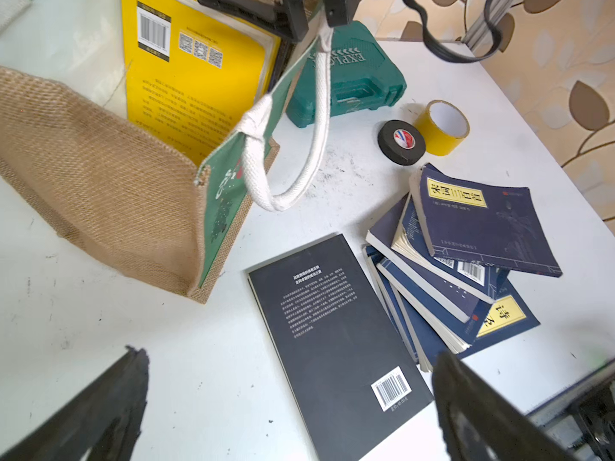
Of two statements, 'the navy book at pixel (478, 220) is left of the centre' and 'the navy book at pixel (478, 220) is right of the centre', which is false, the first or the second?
the first
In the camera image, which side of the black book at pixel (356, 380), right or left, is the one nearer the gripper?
left
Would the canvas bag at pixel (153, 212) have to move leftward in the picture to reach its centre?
no
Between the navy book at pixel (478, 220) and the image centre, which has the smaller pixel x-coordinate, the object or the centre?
the centre
